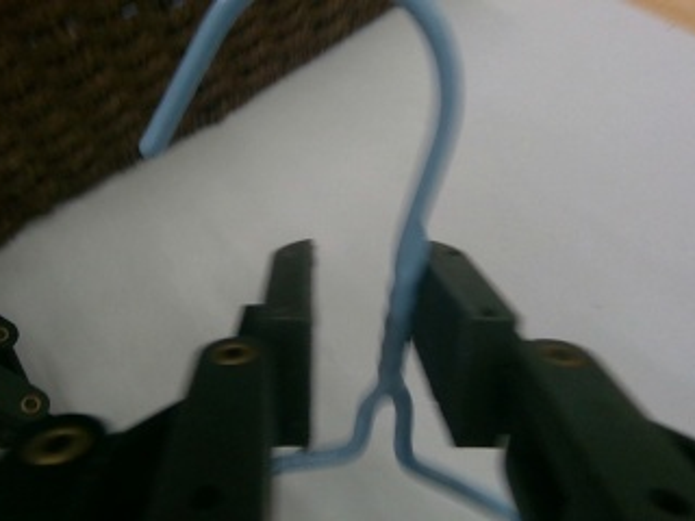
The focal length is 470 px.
**Which one is less deep in the scene, the spot at (148, 378) or the spot at (322, 59)?**
Of the spot at (148, 378) and the spot at (322, 59), the shallower in depth is the spot at (148, 378).

**What's the camera depth reading for the spot at (578, 196) (cm)?**
The image puts the spot at (578, 196) at a depth of 22.2 centimeters.

**Order the spot at (144, 370) and the spot at (250, 493) by distance to the camera: which is closest?**
Comparing the spot at (144, 370) with the spot at (250, 493), the nearer to the camera is the spot at (250, 493).

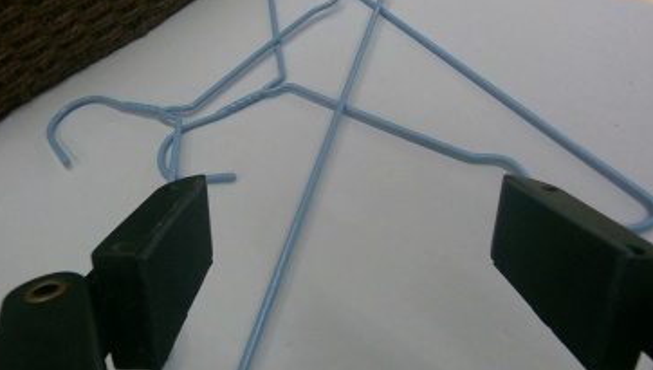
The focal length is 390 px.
**Which one is less deep in the scene, the spot at (560, 287) or the spot at (76, 89)?**
Of the spot at (560, 287) and the spot at (76, 89), the shallower in depth is the spot at (560, 287).

**What's the camera depth reading for the spot at (610, 134) (cm)?**
The image puts the spot at (610, 134) at a depth of 22.3 centimeters.

**Order the spot at (394, 33) and the spot at (556, 132) by distance to the camera: which is closest?**
Comparing the spot at (394, 33) with the spot at (556, 132), the nearer to the camera is the spot at (556, 132).

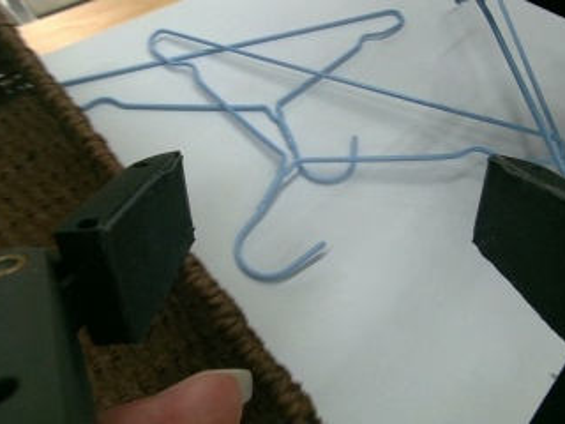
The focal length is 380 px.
**Which one is less deep in the scene, the spot at (338, 214) or the spot at (518, 163)?**
Of the spot at (338, 214) and the spot at (518, 163), the shallower in depth is the spot at (518, 163).

**What's the camera depth reading for the spot at (159, 23) (cm)?**
The image puts the spot at (159, 23) at a depth of 42.1 centimeters.

**Order the spot at (73, 241) and the spot at (226, 329) by distance to the camera: which is closest?**
Comparing the spot at (73, 241) with the spot at (226, 329), the nearer to the camera is the spot at (73, 241).

